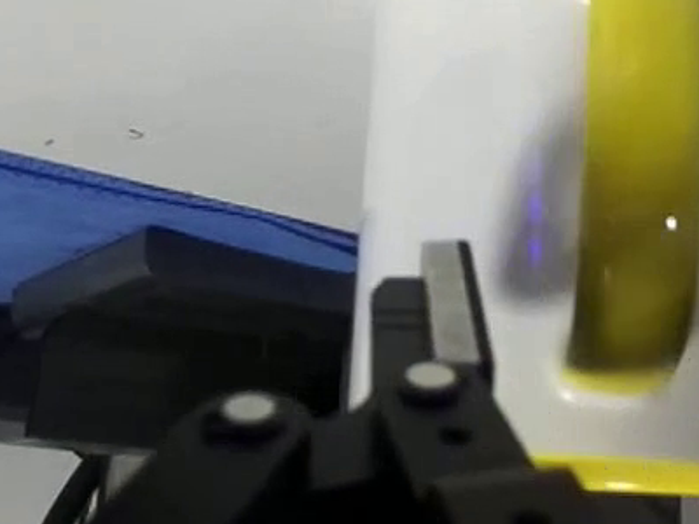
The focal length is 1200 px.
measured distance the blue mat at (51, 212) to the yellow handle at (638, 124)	314 millimeters
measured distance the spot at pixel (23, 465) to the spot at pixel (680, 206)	1065 millimeters
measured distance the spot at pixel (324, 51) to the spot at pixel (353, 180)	104 millimeters
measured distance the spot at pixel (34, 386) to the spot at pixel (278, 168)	207 millimeters
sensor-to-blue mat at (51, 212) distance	439 millimeters
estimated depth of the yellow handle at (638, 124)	163 millimeters
